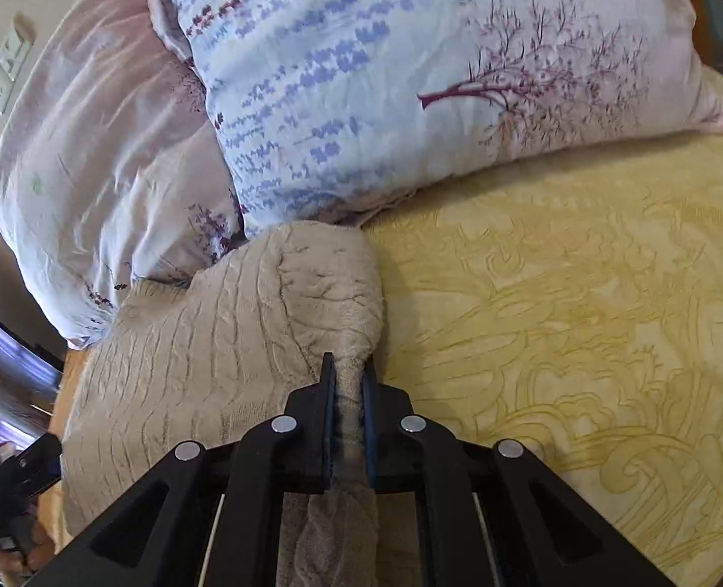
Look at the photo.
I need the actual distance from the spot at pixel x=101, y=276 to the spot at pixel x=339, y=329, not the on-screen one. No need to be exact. 309 millimeters
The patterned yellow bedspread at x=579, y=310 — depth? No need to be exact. 108 millimeters
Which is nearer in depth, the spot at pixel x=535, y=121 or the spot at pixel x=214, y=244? The spot at pixel x=535, y=121
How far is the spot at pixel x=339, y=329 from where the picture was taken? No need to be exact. 124 millimeters
